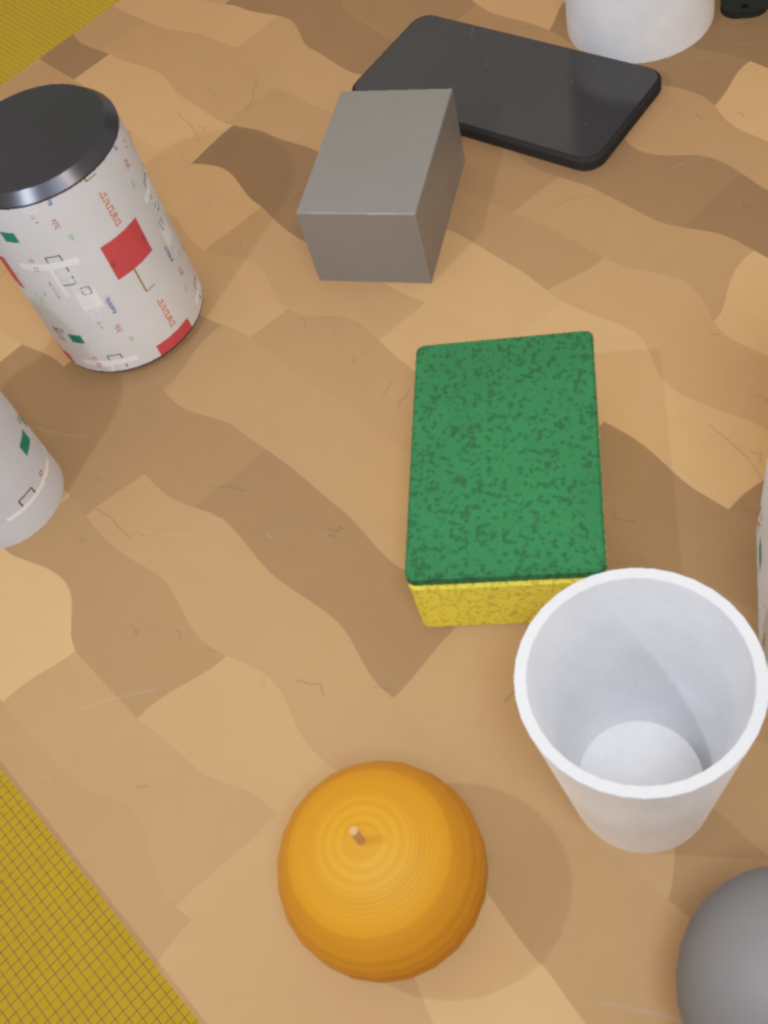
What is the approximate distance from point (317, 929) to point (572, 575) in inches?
5.56

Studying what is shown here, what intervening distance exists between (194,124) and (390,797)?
43.0cm

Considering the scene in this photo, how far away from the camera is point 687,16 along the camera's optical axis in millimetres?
546

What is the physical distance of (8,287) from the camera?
56.9 centimetres

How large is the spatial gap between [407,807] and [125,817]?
130 mm

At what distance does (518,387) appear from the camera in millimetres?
417

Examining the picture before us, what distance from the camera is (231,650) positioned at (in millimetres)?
427

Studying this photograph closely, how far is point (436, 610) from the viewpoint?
0.401 metres

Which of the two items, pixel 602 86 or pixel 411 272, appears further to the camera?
pixel 602 86

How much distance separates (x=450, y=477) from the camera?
401 mm

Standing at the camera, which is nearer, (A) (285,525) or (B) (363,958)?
(B) (363,958)

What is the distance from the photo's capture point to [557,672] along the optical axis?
1.081 ft

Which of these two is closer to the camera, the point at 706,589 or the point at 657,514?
the point at 706,589

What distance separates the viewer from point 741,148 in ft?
1.690

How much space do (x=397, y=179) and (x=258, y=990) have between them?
0.334 m

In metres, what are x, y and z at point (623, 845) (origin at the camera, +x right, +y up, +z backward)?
(0.076, -0.106, -0.349)

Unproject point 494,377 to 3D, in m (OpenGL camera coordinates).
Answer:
(0.043, 0.052, -0.422)
